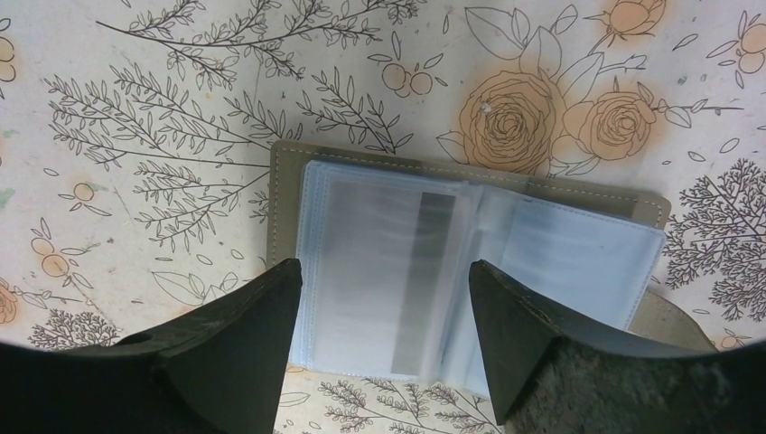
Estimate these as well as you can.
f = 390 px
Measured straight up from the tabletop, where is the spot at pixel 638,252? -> Its height is 2.2 centimetres.
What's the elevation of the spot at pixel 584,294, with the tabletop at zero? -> It's 2.0 centimetres up.
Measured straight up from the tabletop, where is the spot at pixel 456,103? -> It's 0.0 centimetres up.
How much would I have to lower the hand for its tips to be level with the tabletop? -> The tips are 2.1 centimetres up.
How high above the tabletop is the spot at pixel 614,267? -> Its height is 2.1 centimetres.
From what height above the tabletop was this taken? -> It's 15.6 centimetres up.
